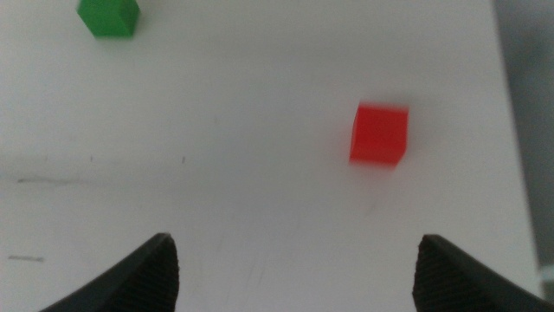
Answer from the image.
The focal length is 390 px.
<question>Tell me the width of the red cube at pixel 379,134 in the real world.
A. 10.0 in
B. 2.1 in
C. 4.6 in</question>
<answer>B</answer>
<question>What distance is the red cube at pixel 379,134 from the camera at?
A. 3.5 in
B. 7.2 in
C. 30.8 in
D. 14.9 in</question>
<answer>D</answer>
